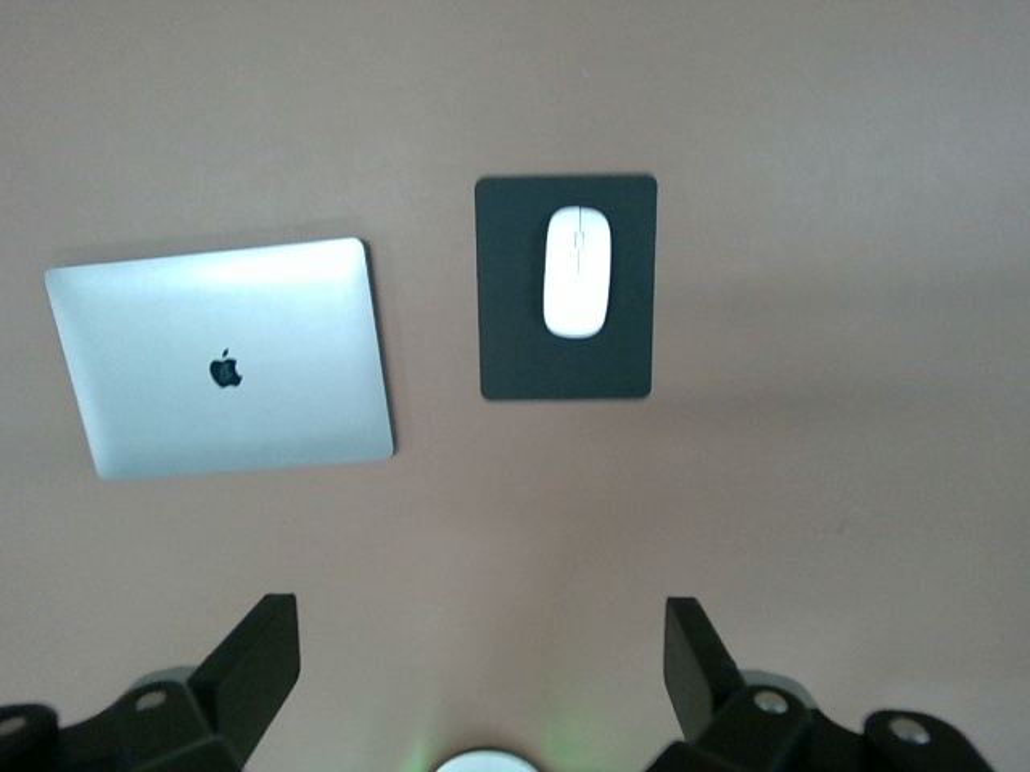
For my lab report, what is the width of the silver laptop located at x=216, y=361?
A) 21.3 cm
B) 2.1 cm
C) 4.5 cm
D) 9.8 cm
A) 21.3 cm

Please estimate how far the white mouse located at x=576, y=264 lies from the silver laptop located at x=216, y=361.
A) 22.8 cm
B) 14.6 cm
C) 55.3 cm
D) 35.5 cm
D) 35.5 cm

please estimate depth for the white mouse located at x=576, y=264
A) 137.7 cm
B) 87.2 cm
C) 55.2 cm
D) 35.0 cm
C) 55.2 cm

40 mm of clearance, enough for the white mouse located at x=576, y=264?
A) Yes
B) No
B) No

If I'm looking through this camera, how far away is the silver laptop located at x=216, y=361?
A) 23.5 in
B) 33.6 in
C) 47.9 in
A) 23.5 in

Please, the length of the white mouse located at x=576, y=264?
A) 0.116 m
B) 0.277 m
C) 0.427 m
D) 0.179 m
A) 0.116 m

